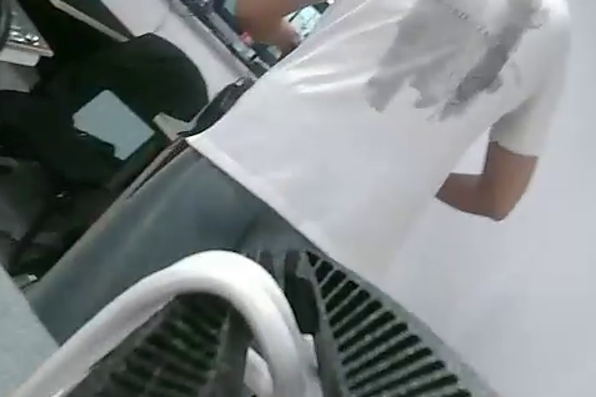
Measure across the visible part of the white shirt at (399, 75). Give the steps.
True size ≈ 44.9 cm
Opposite edges: (317, 28), (535, 154)
Apparent size = √((535 − 317)² + (154 − 28)²) = 252 px
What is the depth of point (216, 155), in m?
0.911
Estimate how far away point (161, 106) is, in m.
1.779
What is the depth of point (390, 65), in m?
0.893
